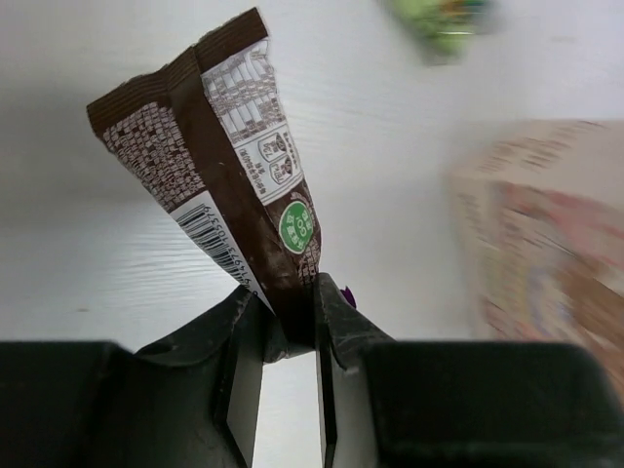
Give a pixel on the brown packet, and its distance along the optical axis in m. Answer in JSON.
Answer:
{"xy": [228, 165], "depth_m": 0.108}

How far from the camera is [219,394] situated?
74 millimetres

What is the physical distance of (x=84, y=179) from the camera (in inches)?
7.53

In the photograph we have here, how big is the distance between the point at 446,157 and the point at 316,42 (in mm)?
139

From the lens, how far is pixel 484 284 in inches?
12.92

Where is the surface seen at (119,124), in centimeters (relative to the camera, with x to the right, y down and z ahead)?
(-5.4, -3.3, 11.0)

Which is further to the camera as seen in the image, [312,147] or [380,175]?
[380,175]

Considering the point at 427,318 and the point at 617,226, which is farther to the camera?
the point at 427,318

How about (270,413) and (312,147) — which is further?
(270,413)

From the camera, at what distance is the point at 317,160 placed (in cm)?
25.0

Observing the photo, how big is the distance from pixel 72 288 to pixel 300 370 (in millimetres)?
168

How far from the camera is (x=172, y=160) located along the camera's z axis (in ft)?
0.35

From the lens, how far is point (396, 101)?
266mm

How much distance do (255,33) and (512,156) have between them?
9.64 inches

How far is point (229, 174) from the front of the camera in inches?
4.28

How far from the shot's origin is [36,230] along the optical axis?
187mm

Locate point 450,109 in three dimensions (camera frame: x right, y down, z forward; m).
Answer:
(0.112, -0.098, 0.291)

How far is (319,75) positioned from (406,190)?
11.0cm
